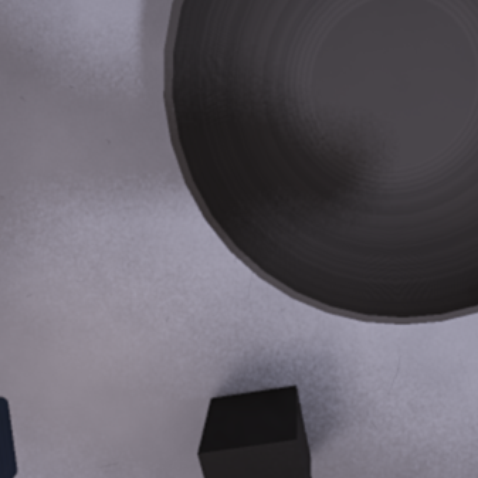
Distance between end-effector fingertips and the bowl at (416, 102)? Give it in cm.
17.4 centimeters
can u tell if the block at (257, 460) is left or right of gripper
left
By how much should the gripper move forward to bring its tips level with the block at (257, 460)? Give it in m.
0.122 meters
